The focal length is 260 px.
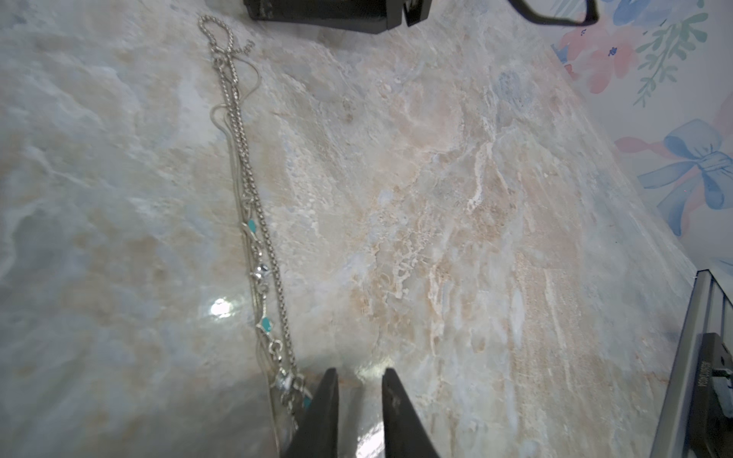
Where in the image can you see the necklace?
(254,199)

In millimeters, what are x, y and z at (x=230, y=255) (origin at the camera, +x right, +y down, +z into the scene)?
(-51, 8, 99)

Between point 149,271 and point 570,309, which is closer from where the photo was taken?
point 149,271

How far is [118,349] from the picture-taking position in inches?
2.98

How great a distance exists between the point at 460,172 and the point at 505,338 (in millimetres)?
109

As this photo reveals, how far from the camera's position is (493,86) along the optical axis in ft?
0.929

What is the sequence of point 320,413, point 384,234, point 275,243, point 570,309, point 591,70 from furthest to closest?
point 591,70, point 570,309, point 384,234, point 275,243, point 320,413

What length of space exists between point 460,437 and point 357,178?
12.7 centimetres

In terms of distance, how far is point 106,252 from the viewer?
0.270ft

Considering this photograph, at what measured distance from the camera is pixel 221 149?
113 mm

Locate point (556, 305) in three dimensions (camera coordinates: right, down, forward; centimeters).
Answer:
(14.4, 5.0, 18.8)

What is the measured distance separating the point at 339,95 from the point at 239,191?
0.299ft

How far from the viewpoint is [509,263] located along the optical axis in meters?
0.180

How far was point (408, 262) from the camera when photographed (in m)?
0.138

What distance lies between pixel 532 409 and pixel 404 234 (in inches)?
4.51

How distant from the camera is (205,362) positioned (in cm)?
8.4

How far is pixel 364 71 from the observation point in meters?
0.183

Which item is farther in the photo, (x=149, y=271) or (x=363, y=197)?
(x=363, y=197)
